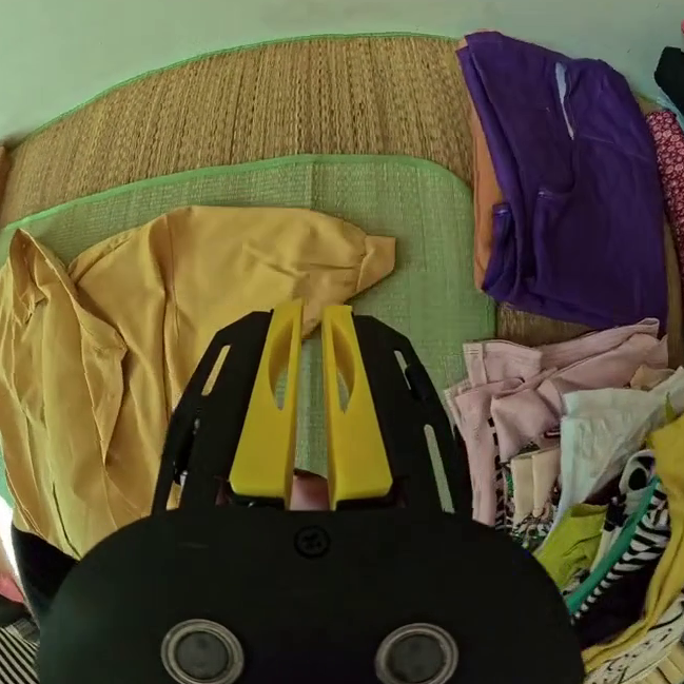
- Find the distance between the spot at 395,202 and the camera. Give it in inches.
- 13.0 inches.
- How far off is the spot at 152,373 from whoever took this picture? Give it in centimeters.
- 33.4 centimeters.
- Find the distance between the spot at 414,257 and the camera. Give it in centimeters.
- 33.0 centimeters.
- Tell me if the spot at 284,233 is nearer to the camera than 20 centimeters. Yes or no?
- No.
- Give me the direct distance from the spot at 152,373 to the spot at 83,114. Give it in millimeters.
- 617 millimeters.
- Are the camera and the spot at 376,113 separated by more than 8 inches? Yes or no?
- Yes.
